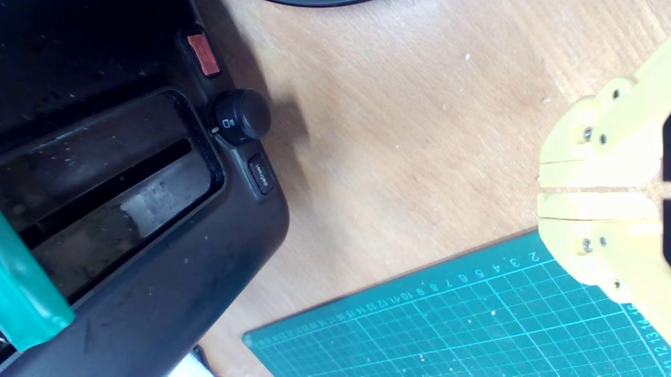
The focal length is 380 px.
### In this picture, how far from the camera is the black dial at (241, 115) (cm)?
29.5 cm

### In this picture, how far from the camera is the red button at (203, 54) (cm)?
30.5 cm

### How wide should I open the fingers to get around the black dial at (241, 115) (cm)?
4.3 cm

